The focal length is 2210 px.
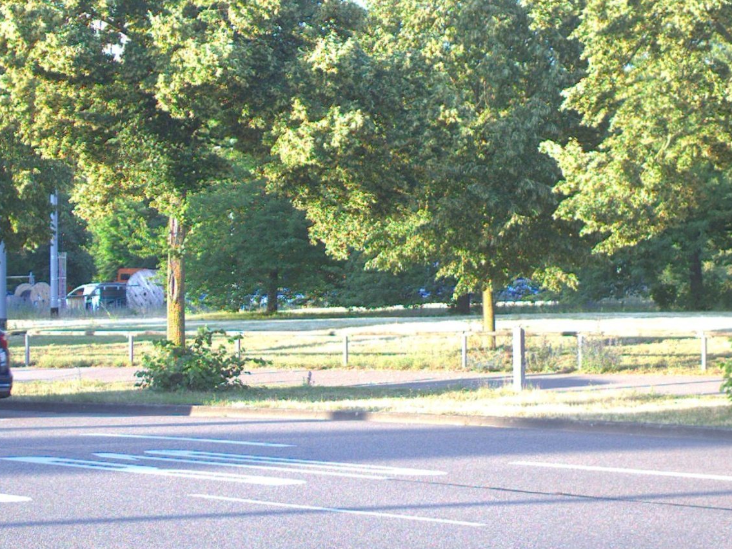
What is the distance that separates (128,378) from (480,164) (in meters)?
7.01

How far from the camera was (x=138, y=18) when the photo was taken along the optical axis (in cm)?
3176

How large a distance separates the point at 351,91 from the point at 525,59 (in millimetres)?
7010

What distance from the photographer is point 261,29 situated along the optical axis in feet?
103

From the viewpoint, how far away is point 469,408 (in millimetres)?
28336

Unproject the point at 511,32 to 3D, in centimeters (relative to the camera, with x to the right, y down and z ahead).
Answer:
(246, -407, 3756)

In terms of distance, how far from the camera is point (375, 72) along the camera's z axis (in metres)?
31.5

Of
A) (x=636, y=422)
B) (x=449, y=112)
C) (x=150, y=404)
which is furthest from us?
(x=449, y=112)

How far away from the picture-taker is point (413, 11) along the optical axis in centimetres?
3837

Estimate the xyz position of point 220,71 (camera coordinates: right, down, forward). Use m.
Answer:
(-2.00, -2.78, 30.49)

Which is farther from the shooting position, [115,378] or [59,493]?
[115,378]

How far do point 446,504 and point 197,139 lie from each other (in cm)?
1705

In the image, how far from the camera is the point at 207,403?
2974 cm

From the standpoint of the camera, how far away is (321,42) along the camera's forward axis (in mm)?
32646

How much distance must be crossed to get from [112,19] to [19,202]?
12.0 m

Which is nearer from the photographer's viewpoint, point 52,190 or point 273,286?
point 52,190

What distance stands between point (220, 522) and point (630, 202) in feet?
44.7

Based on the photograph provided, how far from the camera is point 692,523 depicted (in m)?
15.3

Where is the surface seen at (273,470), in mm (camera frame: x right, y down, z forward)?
(-816, 1727, 19537)

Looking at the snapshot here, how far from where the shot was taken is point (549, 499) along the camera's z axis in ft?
56.0

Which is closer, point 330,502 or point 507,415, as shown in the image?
point 330,502

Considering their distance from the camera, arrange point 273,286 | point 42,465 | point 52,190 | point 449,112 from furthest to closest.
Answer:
point 273,286 → point 52,190 → point 449,112 → point 42,465

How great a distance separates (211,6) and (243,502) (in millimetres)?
16220
